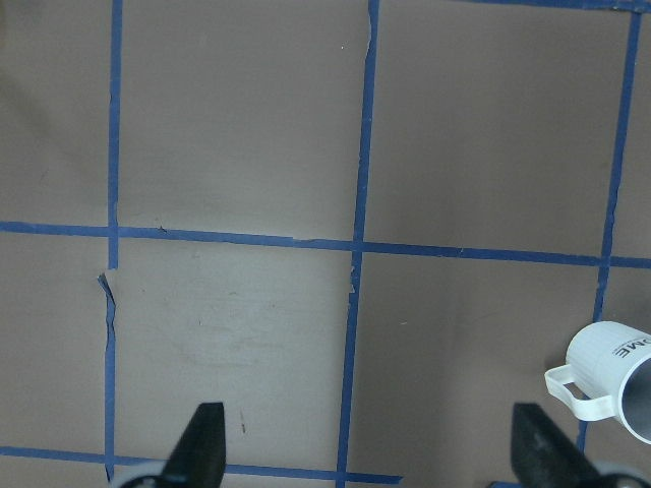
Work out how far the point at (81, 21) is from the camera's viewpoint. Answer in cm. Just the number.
44.2
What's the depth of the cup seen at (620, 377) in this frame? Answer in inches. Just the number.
14.7
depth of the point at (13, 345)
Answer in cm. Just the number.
47.7
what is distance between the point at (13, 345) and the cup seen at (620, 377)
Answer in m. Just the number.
0.562
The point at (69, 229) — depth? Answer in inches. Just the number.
18.3
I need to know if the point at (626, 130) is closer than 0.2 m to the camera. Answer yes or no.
No
